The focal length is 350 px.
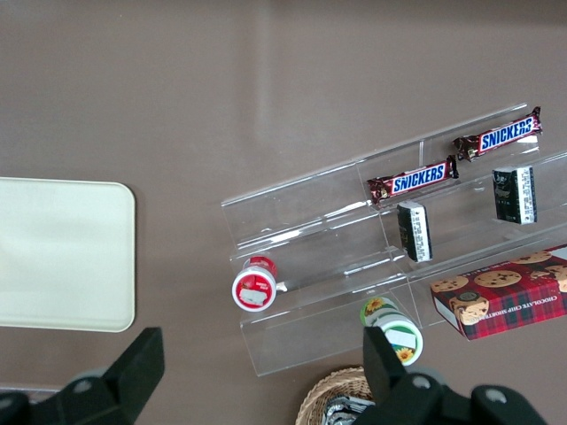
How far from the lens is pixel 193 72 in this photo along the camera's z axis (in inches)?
21.95

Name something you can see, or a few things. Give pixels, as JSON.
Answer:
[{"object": "cream tray", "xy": [62, 252]}]

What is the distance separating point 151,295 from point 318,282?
283 mm

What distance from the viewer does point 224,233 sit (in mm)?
582

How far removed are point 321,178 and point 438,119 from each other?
0.674 ft

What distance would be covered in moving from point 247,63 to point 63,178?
0.356 meters

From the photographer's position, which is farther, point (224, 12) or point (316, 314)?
point (224, 12)

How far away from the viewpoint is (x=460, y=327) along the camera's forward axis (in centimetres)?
36.9

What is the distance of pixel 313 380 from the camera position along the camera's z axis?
60.6cm

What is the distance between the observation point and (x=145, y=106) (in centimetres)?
56.5

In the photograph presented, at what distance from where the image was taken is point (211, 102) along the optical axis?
56.0cm

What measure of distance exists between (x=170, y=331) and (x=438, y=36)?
0.649 meters

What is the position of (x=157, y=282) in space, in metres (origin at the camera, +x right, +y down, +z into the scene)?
(-0.222, 0.122, 0.593)

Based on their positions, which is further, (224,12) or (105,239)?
(105,239)

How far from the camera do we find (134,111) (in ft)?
1.859

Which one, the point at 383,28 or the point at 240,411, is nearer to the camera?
the point at 383,28

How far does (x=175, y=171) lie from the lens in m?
0.574

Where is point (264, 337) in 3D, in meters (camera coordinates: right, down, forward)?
(-0.034, 0.178, 0.489)
